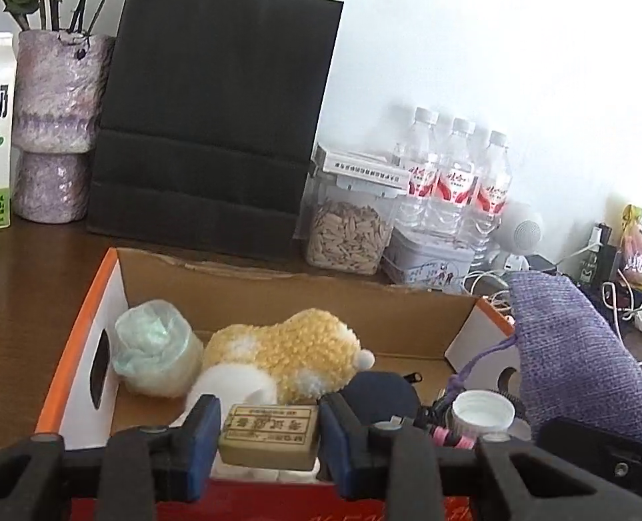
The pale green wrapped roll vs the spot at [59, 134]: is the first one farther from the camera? No.
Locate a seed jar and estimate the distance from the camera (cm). [349, 231], 61.3 cm
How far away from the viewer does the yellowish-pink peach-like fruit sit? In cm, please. I can't find the yellowish-pink peach-like fruit in this picture.
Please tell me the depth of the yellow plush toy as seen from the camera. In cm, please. I'd say 29.7 cm.
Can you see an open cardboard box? Yes.
